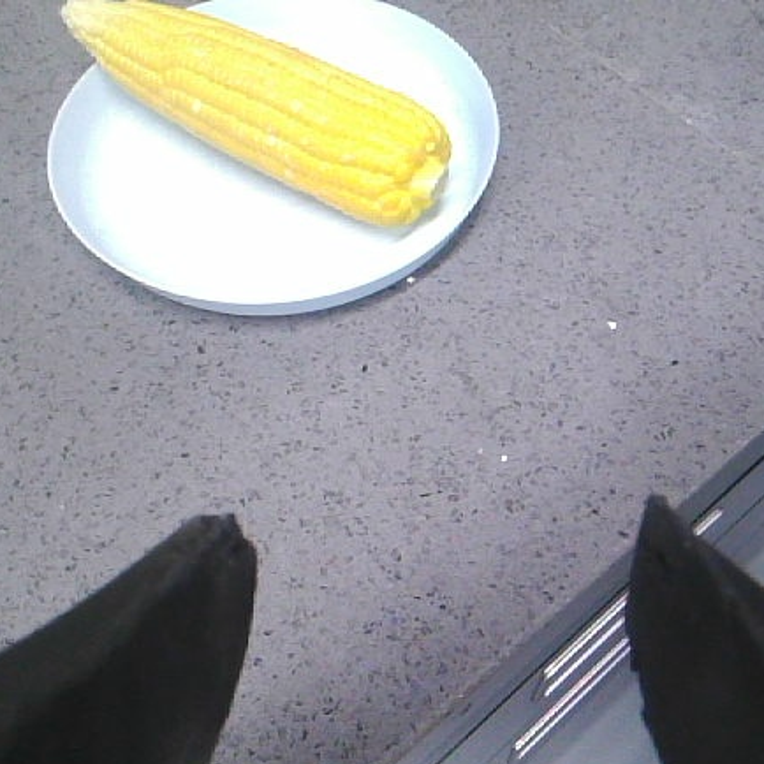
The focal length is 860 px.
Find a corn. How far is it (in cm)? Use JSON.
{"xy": [344, 139], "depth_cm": 32.1}
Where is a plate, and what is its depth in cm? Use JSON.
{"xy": [187, 220], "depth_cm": 35.5}
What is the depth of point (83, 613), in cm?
8.8
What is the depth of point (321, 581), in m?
0.277
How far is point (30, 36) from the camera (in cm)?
42.4
